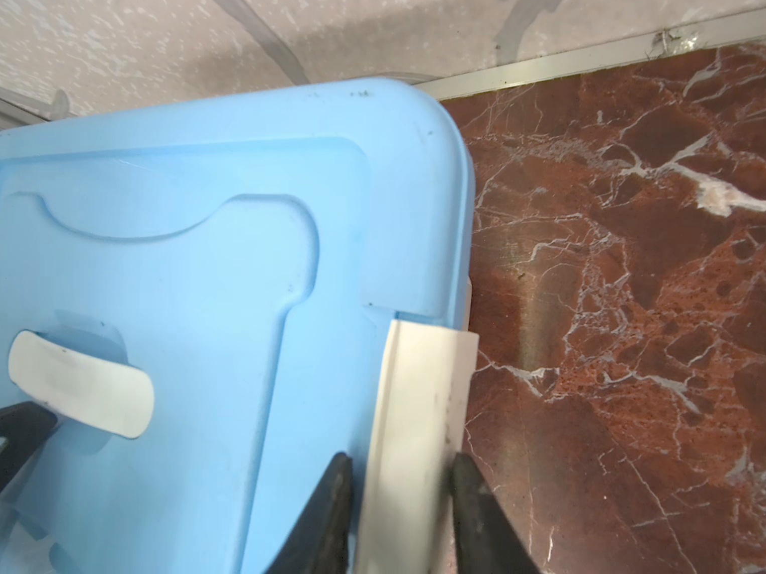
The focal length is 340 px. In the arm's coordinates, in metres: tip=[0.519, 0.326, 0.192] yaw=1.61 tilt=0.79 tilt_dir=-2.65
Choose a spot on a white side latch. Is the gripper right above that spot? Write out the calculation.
White side latch: at (418, 414)
Spot straight below the gripper: (393, 469)
Offset right in the image ≈ 0.010 m
Offset up in the image ≈ 0.015 m
Image right, in the arm's axes = (cos(yaw), sin(yaw)) = (cos(1.61), sin(1.61)) = (-0.039, 0.999)
Image up, in the arm's axes = (-sin(yaw), cos(yaw)) = (-0.999, -0.039)
Move = offset right × image right + offset up × image up = 0.010 × (-0.039, 0.999) + 0.015 × (-0.999, -0.039) = (-0.015, 0.009) m
New position = tip + move = (0.519, 0.326) + (-0.015, 0.009) = (0.504, 0.335) m
Length of the move = √((-0.015)² + 0.009²) = 0.017 m
Lined up (within 0.02 m)? 0.017 < 0.02, so yes
